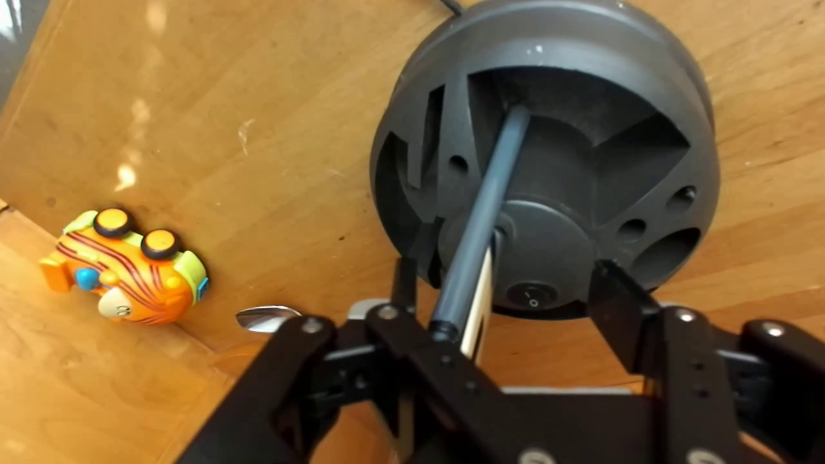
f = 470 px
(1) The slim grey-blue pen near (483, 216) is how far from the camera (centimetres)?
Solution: 16.8 cm
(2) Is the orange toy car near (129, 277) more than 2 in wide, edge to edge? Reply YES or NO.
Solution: YES
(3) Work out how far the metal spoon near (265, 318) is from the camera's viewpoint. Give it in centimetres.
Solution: 45.1 cm
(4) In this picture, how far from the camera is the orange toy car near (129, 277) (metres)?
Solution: 0.391 m
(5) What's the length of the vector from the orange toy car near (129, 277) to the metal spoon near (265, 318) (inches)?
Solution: 4.7 in
